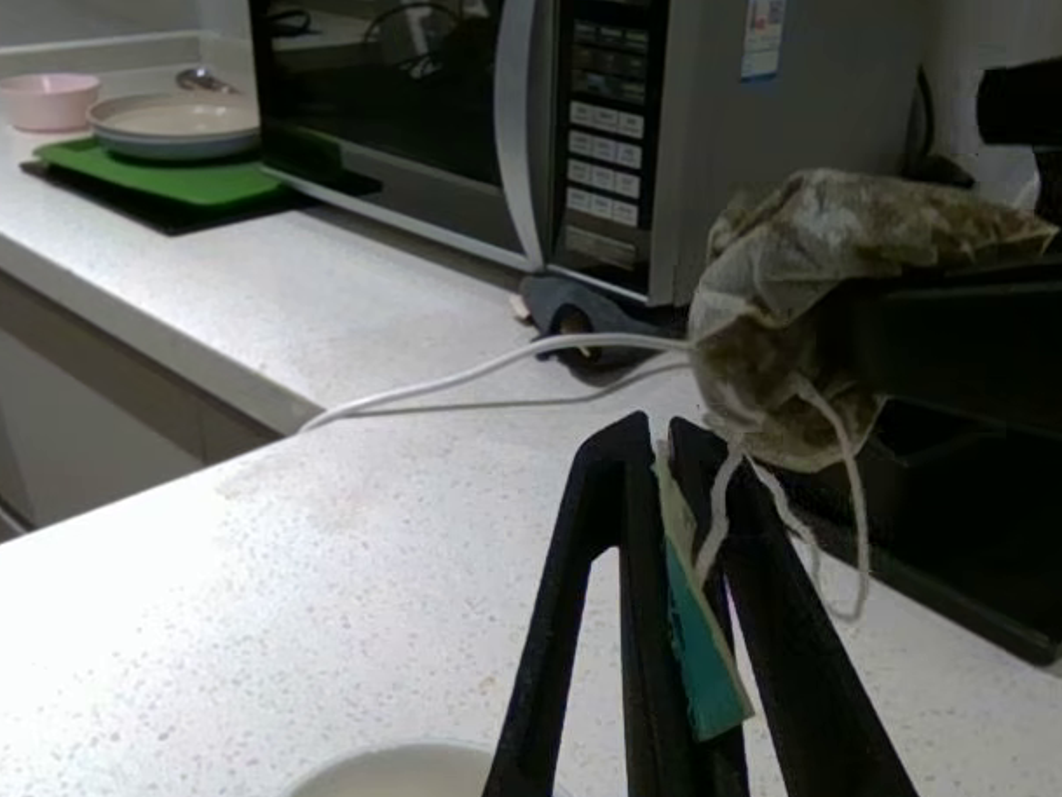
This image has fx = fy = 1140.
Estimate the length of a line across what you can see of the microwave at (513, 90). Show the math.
Physical span ≈ 56.8 cm
Endpoints: (256, 88), (914, 94)
Span in pixels = √((914 - 256)² + (94 - 88)²) = 658 px
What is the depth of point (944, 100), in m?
0.950
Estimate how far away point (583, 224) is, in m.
0.813
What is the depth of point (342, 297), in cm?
88.4
